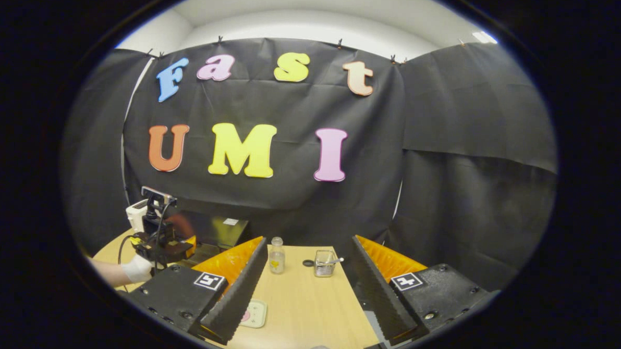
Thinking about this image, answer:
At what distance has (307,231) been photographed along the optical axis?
871 millimetres

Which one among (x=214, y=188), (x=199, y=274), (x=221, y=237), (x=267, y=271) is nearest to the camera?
(x=199, y=274)

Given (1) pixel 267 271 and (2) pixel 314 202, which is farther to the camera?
(2) pixel 314 202

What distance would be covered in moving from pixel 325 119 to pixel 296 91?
239 mm

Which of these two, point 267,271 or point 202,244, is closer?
point 202,244

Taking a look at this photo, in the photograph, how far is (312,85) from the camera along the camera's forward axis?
810mm

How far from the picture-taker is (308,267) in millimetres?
608

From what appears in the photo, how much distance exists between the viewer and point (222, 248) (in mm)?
417

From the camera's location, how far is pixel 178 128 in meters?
0.70

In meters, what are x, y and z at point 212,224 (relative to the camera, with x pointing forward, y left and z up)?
(0.548, 0.385, -0.225)

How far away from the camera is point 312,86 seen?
2.659 feet

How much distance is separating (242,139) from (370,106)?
2.372 ft

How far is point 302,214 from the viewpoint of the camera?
0.86 m

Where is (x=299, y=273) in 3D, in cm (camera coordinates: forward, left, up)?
(56.1, 4.2, -45.4)

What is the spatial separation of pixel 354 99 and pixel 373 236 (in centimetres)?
92.8

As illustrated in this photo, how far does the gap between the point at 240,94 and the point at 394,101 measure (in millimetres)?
900

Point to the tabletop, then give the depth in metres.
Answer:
(306, 301), 0.399 metres

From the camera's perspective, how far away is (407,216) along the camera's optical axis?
0.77 metres
